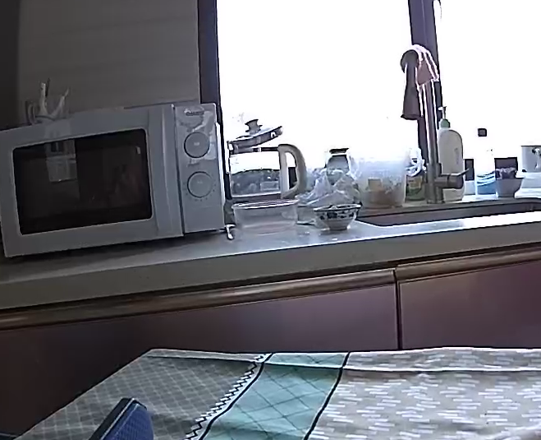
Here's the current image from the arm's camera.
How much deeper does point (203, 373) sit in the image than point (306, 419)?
11.7 cm

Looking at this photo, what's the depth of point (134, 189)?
93.4 cm

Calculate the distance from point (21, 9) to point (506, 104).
159.5 cm

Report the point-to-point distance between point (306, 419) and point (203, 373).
15.5 cm

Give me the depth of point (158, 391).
48.1 cm

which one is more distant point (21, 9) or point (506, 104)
point (506, 104)

